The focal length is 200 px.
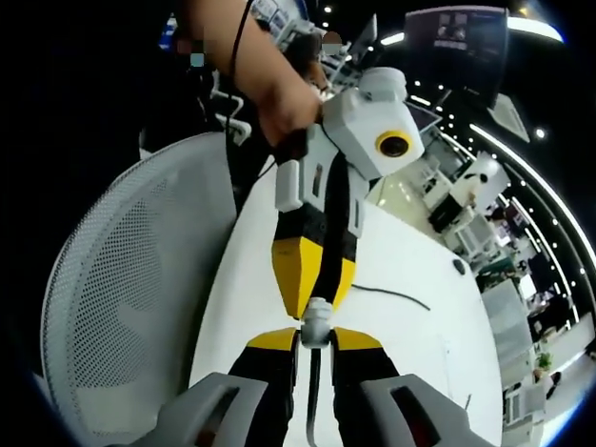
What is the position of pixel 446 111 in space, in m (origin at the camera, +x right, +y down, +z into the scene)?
(4.017, -3.150, 3.808)

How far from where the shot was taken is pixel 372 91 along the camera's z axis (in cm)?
11.1

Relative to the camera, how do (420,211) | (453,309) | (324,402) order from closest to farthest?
(324,402) < (453,309) < (420,211)

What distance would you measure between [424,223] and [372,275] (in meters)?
3.25

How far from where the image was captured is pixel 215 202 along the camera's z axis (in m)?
0.32

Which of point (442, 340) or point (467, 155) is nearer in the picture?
point (442, 340)

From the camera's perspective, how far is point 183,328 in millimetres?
218

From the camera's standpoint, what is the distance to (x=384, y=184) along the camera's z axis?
318.5 centimetres

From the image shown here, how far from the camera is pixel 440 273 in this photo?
60.9cm

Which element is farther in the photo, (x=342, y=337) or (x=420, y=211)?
(x=420, y=211)

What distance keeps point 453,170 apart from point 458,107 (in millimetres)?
1794

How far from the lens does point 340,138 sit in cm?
13.8

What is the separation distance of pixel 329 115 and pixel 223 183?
24.1 centimetres

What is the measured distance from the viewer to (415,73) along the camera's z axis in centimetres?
319.0

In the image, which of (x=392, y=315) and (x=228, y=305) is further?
(x=392, y=315)

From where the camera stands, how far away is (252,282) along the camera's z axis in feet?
0.99

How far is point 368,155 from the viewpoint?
146 millimetres

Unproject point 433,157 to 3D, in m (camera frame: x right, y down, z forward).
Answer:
(3.044, -1.530, 3.651)

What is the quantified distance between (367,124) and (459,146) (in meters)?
6.33

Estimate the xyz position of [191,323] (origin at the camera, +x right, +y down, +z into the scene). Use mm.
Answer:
(-152, 139, 231)

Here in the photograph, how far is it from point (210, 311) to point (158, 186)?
0.18m

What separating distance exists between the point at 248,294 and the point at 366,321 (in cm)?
22.8

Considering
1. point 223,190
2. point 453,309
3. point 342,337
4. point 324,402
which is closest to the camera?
point 342,337
